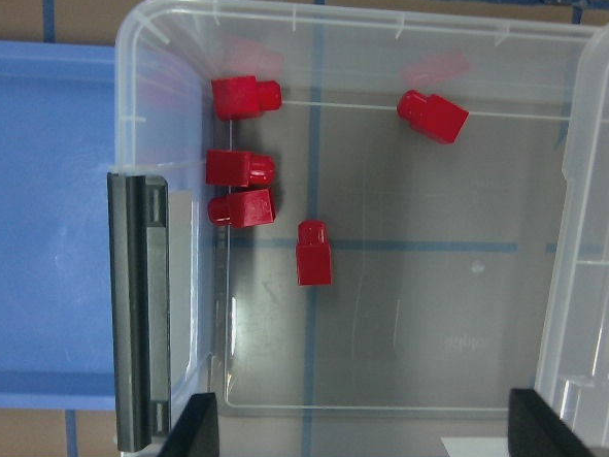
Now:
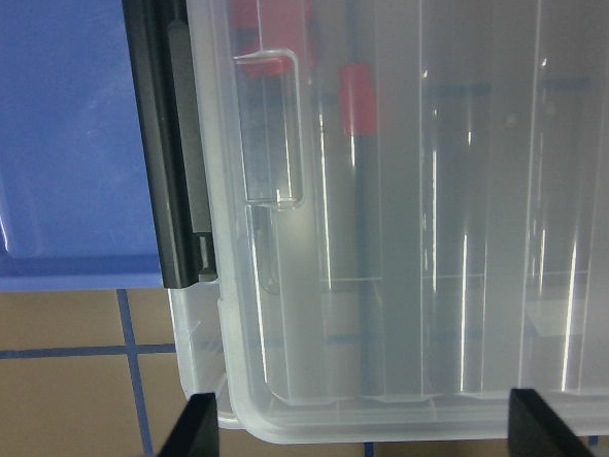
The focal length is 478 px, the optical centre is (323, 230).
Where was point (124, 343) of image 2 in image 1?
[66, 456]
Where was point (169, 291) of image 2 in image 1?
[122, 452]
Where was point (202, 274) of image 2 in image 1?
[155, 437]
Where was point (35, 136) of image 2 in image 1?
[2, 256]
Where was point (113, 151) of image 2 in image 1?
[78, 275]
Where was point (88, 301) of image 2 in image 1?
[34, 415]
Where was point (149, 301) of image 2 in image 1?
[97, 418]
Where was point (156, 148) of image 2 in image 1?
[125, 328]
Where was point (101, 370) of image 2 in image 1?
out of view
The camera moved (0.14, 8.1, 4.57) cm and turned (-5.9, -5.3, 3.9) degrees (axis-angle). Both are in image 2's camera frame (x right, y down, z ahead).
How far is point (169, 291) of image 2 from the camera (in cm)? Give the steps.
In image 1: (122, 452)
Lens distortion: small
With the camera's turn undone = (122, 452) rotated by (5.9, 5.3, -3.9) degrees = (192, 399)
Shift in y = 399 - 291 = 108 px
Pixels from centre = 399 - 230 = 169 px
Depth = (focal length * move down - pixels from centre * move ahead) / shift = (478 * 8.1 - 169 * 4.57) / 108 = (3871.8 - 772.33) / 108 = 3099.47 / 108 = 28.7 cm
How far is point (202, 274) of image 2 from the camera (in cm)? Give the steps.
In image 1: (155, 437)
Lens distortion: small
With the camera's turn undone = (155, 437) rotated by (5.9, 5.3, -3.9) degrees = (220, 385)
Shift in y = 385 - 274 = 111 px
Pixels from centre = 385 - 230 = 155 px
Depth = (focal length * move down - pixels from centre * move ahead) / shift = (478 * 8.1 - 155 * 4.57) / 111 = (3871.8 - 708.35) / 111 = 3163.45 / 111 = 28.5 cm
